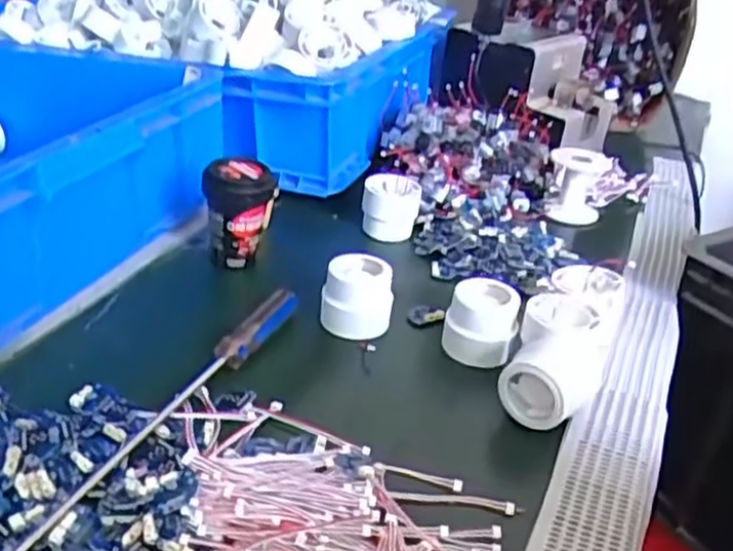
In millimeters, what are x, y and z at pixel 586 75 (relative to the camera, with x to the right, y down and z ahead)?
(379, -343, 1316)

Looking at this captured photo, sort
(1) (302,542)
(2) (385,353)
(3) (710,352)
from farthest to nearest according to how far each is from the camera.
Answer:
(3) (710,352) > (2) (385,353) > (1) (302,542)

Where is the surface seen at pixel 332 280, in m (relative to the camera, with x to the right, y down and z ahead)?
(-0.026, 0.004, 0.575)

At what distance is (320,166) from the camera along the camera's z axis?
2.495 ft

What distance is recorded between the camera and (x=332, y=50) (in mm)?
784

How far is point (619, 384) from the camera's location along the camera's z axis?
1.807 feet

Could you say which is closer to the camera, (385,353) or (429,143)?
(385,353)

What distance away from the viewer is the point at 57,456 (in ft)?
1.408

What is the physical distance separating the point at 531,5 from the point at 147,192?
97.3 cm

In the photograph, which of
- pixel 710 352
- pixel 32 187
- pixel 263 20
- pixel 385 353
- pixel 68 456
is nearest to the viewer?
pixel 68 456

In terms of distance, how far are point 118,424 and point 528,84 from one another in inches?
28.03

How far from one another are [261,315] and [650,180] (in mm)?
632

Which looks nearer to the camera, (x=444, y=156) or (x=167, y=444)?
(x=167, y=444)

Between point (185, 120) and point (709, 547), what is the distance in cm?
65.1

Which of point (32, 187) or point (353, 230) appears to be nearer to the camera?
point (32, 187)

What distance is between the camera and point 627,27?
1.289m

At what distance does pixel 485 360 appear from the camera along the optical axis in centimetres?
56.2

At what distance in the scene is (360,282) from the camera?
0.575 meters

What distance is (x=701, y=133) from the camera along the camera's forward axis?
4.267 feet

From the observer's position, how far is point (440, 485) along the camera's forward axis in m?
0.450

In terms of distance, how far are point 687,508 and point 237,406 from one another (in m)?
0.509

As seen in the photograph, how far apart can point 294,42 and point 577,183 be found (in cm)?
35.8

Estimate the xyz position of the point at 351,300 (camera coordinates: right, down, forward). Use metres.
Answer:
(-0.012, 0.019, 0.570)
